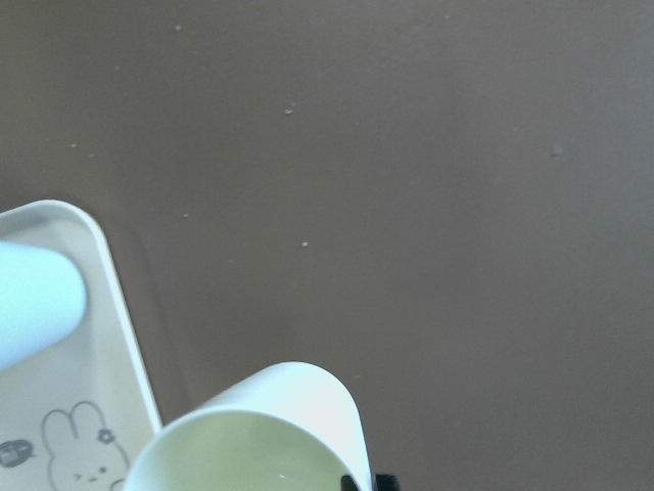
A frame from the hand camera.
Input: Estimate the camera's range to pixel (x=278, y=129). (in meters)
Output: Approximately 0.273 meters
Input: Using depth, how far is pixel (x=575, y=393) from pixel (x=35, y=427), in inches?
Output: Approximately 12.5 inches
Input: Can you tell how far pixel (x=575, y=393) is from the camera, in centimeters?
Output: Approximately 25.5 centimeters
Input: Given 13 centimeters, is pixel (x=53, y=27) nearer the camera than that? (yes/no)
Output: No
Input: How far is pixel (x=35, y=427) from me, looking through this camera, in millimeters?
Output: Approximately 290 millimeters
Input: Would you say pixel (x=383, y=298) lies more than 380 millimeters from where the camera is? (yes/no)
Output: No
